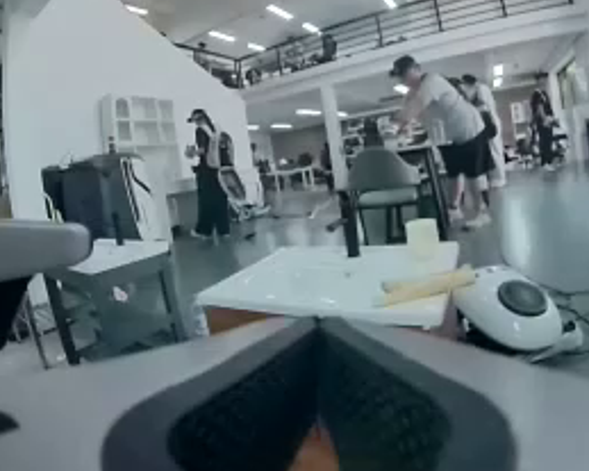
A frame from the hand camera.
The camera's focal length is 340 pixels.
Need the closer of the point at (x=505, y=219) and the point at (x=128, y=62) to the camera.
the point at (x=505, y=219)
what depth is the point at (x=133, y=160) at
2.99 m
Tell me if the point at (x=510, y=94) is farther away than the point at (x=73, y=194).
yep
